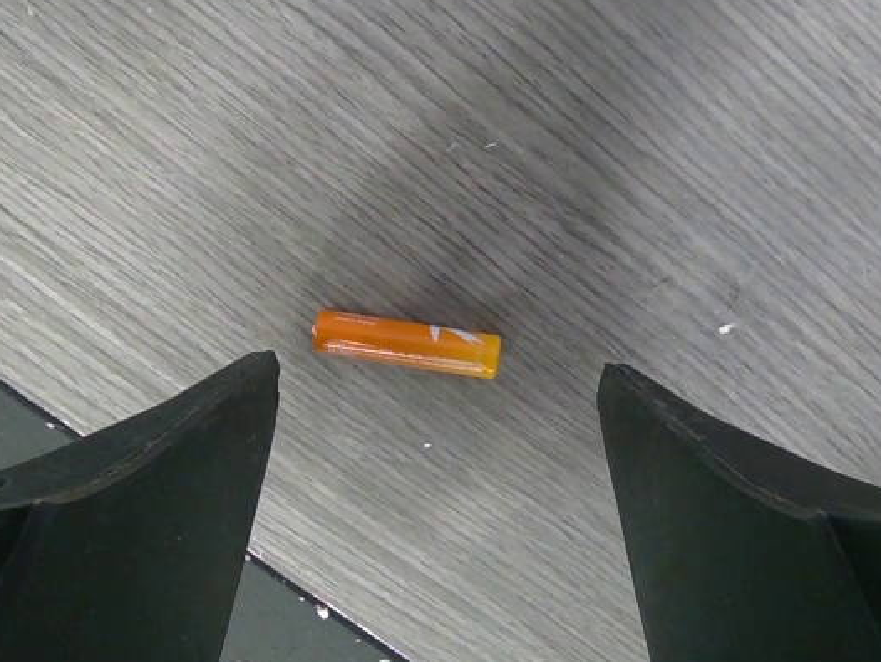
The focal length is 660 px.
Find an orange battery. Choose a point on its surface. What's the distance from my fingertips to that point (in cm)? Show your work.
Where the fingertips would meet: pixel (435, 377), depth ~ 14.9 cm
Orange battery: pixel (409, 344), depth ~ 14.8 cm
Forward = object depth - fingertip depth = 14.8 - 14.9 = -0.1 cm
Right of the fingertips ~ -0.6 cm
Down from the fingertips ~ -0.7 cm
Total distance = sqrt(forward**2 + right**2 + down**2) = sqrt((-0.1)**2 + (-0.6)**2 + (-0.7)**2) = 0.9 cm
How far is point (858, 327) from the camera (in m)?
0.151
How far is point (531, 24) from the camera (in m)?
0.136
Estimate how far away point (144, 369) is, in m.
0.162
